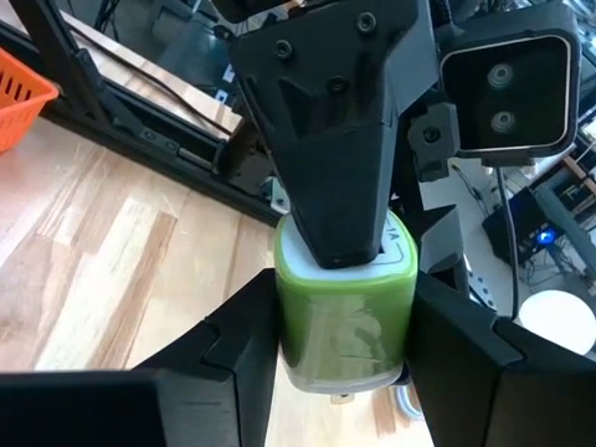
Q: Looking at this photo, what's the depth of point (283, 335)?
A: 89 millimeters
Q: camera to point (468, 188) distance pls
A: 3862 millimeters
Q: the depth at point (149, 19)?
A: 2284 millimeters
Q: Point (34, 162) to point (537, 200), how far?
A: 3455 millimeters
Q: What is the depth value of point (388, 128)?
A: 92 millimeters
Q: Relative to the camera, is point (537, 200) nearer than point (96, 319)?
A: no
